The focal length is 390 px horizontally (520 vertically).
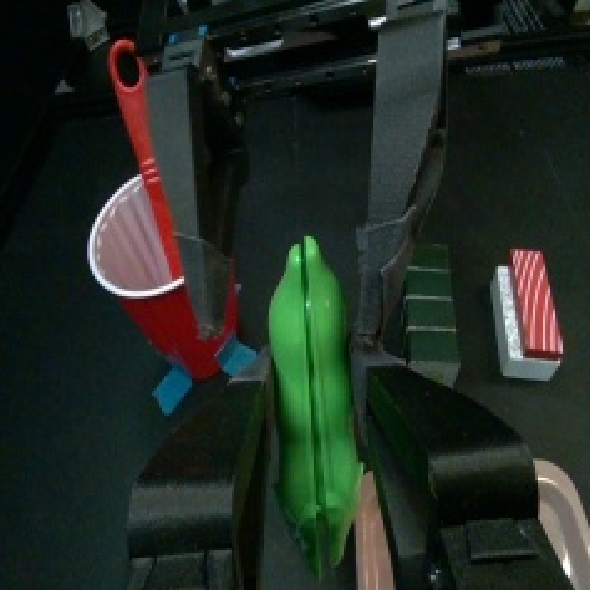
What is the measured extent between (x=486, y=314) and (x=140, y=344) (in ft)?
1.110

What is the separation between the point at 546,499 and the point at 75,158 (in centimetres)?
62.3

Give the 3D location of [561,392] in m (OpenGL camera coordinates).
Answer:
(0.227, -0.062, -0.323)

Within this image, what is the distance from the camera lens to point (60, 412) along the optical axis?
364mm

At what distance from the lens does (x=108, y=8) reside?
30.45 inches

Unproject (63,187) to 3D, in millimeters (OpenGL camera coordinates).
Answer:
(-311, 108, -528)

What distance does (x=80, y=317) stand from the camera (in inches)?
16.37

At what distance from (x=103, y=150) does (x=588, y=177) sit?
62.4 cm

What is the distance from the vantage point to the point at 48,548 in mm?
306

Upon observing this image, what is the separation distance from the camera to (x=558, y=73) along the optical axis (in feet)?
1.759

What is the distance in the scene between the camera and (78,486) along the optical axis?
0.327 meters

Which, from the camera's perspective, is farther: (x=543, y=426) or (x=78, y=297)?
(x=78, y=297)

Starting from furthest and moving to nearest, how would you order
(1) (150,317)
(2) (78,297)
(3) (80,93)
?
(3) (80,93)
(2) (78,297)
(1) (150,317)

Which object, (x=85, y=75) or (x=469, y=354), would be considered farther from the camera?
(x=85, y=75)

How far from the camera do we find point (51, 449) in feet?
1.137

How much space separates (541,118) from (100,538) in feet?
1.965

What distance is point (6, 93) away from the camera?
541 mm
